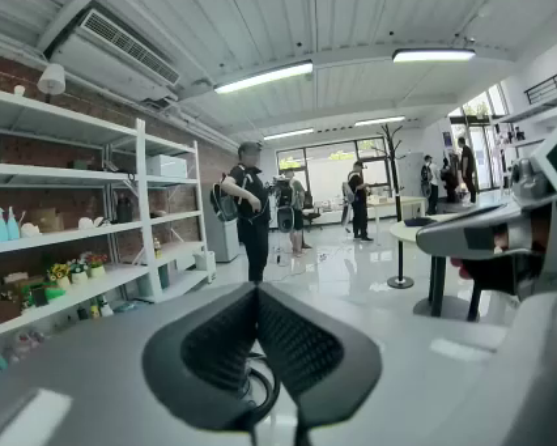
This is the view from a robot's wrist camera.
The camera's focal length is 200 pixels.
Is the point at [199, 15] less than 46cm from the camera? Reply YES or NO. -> NO.
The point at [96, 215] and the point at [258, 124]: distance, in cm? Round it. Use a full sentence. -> The Euclidean distance from the point at [96, 215] to the point at [258, 124] measures 362cm.
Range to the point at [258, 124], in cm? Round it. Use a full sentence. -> Seen from the camera, the point at [258, 124] lies at a depth of 407cm.
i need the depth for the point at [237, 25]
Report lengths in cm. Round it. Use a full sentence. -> The camera is separated from the point at [237, 25] by 136cm.
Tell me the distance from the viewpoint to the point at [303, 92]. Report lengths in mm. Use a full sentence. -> The point at [303, 92] has a depth from the camera of 3035mm.
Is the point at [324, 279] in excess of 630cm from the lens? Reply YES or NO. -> NO.
